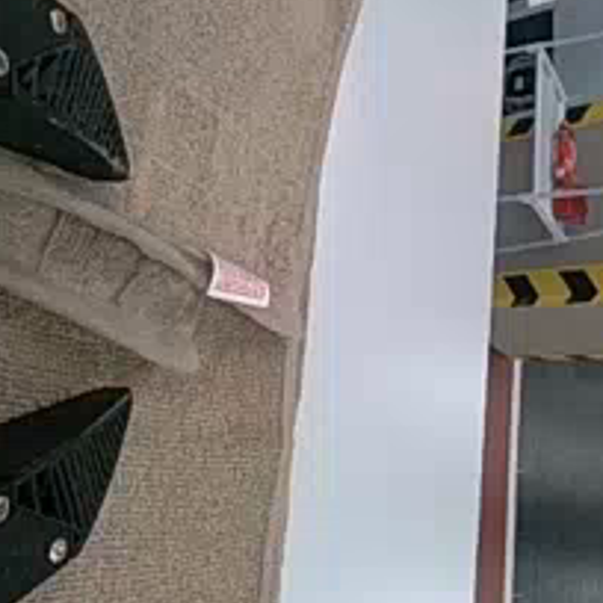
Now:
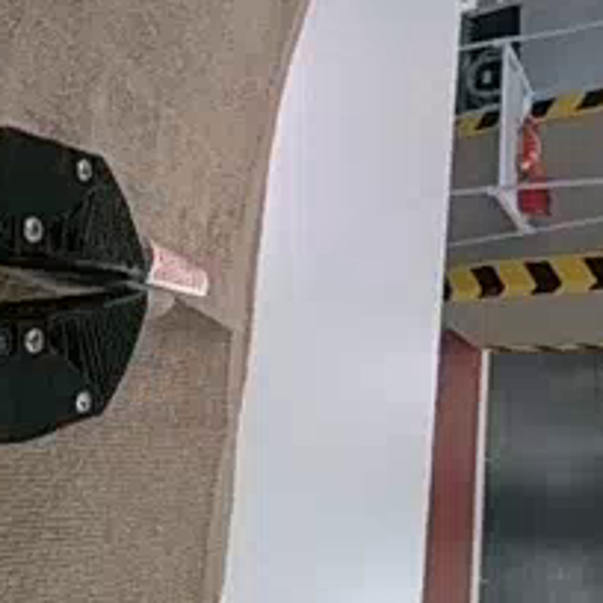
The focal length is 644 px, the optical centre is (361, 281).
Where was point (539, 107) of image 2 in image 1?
[573, 113]
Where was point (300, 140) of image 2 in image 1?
[351, 146]
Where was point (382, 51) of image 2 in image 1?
[431, 55]
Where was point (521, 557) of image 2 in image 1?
[554, 571]
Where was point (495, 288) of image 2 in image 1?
[528, 297]
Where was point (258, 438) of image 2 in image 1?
[311, 459]
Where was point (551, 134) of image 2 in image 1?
[584, 141]
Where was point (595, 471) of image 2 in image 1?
out of view
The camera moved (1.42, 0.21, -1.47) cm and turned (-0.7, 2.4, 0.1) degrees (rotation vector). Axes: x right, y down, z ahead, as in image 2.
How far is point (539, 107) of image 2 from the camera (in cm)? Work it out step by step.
In image 1: (573, 113)
Lens distortion: small
Corrected for the turn = (573, 113) rotated by (0.7, -2.4, -0.1) degrees = (544, 106)
Disparity in x = 544 - 539 = 5 px, too small to triangulate
Depth by eye: about 230.9 cm
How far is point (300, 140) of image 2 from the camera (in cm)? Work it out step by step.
In image 1: (351, 146)
Lens distortion: small
Corrected for the turn = (351, 146) rotated by (0.7, -2.4, -0.1) degrees = (324, 138)
Disparity in x = 324 - 300 = 24 px
Pixels from centre = 324 - 361 = -37 px
Depth = (focal length * move right - pixels from centre * move ahead) / disparity = (644 * 1.42 - (-37) * (-1.47)) / 24 = (914.48 - 54.39) / 24 = 860.09 / 24 = 35.8 cm
